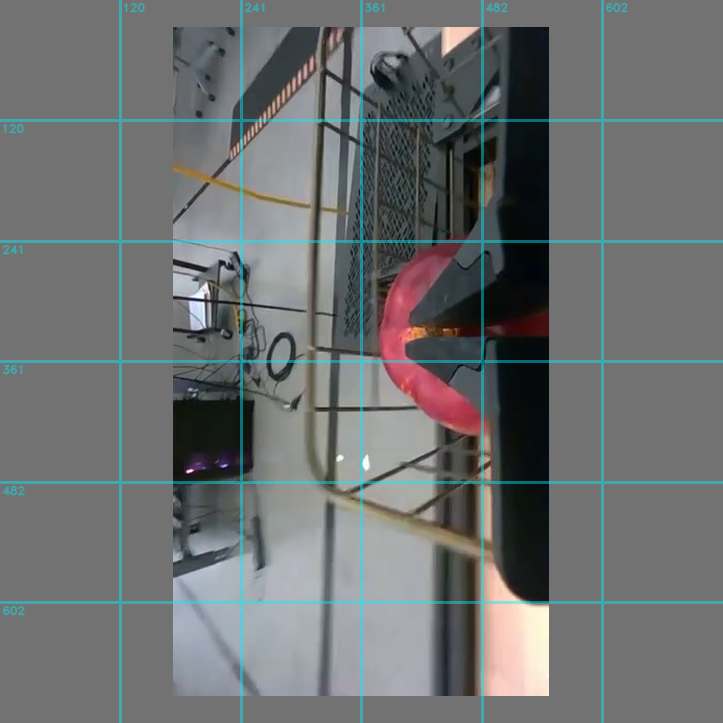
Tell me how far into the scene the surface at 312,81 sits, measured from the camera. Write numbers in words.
Two hundred eleven centimetres.
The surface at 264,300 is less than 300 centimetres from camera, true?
Yep.
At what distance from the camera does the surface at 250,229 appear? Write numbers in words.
Two hundred fifty-three centimetres.
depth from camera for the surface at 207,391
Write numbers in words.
Two hundred sixteen centimetres.
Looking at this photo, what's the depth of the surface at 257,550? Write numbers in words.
One hundred ninety-seven centimetres.
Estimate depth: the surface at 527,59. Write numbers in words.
Four centimetres.
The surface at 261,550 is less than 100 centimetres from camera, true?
Nope.
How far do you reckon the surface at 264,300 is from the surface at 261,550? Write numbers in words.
One hundred fifty-four centimetres.
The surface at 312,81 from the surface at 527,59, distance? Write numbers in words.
Two hundred seventy centimetres.
